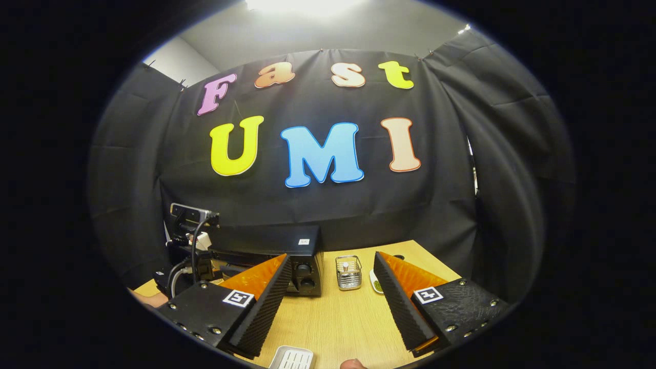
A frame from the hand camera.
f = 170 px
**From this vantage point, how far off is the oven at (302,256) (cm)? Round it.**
34cm

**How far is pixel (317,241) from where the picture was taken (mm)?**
442mm

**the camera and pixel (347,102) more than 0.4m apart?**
yes

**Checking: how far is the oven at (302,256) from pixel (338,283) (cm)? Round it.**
17cm

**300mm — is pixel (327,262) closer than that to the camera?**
no

